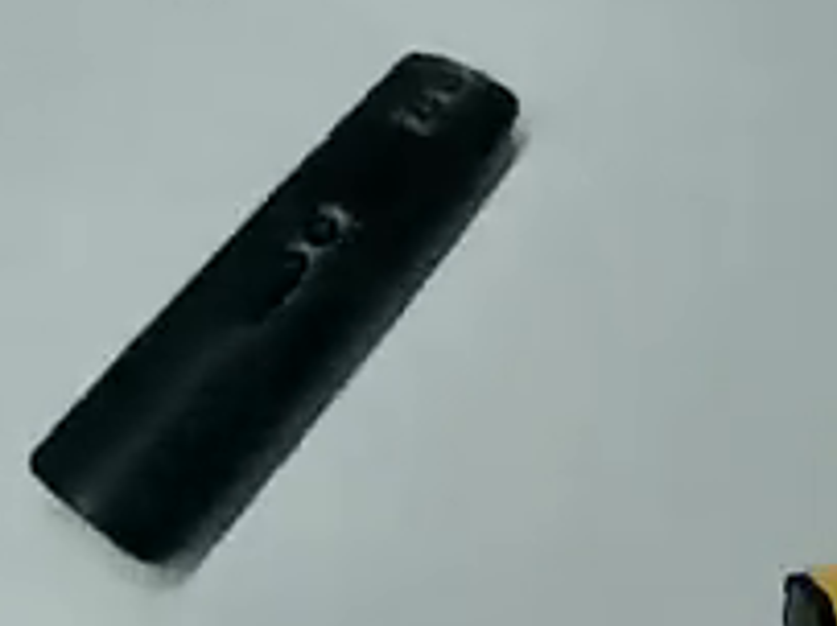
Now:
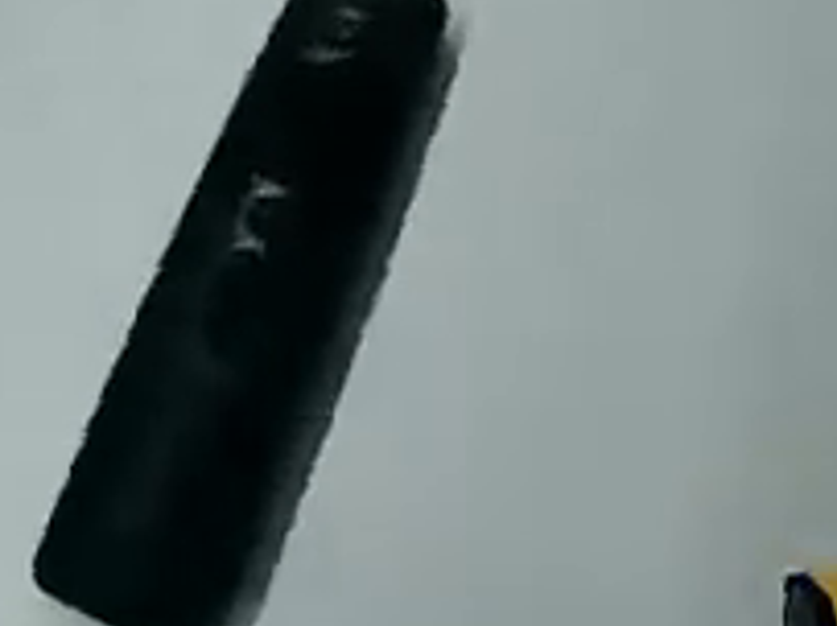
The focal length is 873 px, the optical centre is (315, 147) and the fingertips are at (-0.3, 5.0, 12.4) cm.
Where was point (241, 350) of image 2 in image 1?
[270, 331]
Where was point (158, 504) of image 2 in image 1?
[160, 436]
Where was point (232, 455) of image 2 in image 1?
[238, 412]
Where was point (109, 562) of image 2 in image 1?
[101, 471]
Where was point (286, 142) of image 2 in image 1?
[355, 180]
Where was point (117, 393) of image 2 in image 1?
[149, 342]
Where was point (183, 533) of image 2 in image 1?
[175, 463]
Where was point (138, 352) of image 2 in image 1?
[177, 314]
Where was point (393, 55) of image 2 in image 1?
[464, 134]
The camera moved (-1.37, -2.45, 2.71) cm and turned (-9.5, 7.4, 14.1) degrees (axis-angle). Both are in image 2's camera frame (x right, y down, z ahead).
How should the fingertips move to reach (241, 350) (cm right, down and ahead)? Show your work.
In image 1: (270, 331)
Lens distortion: small
Corrected for the turn = (270, 331) rotated by (9.5, -7.4, -14.1) degrees = (187, 205)
Parallax in y = 205 − 350 = -145 px
Pixels from centre = 205 − 147 = 58 px
Depth = (focal length × move down − pixels from centre × move ahead) / parallax = (873 × (-2.45) − 58 × 2.71) / (-145) = (-2138.85 − 157.18) / (-145) = -2296.03 / (-145) = 15.8 cm
Right of the camera = (x − centre x) × depth / focal length = (241 − 315) × 15.8 / 873 = -1.3 cm
Down from the camera = (y − centre y) × depth / focal length = (350 − 147) × 15.8 / 873 = 3.7 cm
From the fingertips = (right, down, depth) − fingertips = (-1.3, 3.7, 15.8) − (-0.3, 5.0, 12.4) = (-1.0, -1.3, 3.4) cm
If I closed now, would that point be between the fingertips? no
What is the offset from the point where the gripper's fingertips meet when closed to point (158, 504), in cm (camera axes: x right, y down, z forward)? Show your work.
In image 1: (160, 436)
Lens distortion: large, but it has little effect on this depth
Corrected for the turn = (160, 436) rotated by (9.5, -7.4, -14.1) degrees = (108, 331)
Parallax in y = 331 − 504 = -173 px
Pixels from centre = 331 − 147 = 184 px
Depth = (focal length × move down − pixels from centre × move ahead) / parallax = (873 × (-2.45) − 184 × 2.71) / (-173) = (-2138.85 − 498.64) / (-173) = -2637.49 / (-173) = 15.2 cm
Right of the camera ≈ -3.0 cm
Down from the camera ≈ 6.7 cm
From the fingertips = (right, down, depth) − fingertips = (-3.0, 6.7, 15.2) − (-0.3, 5.0, 12.4) = (-2.7, 1.7, 2.8) cm
If I closed now, would that point be between the fingertips? no
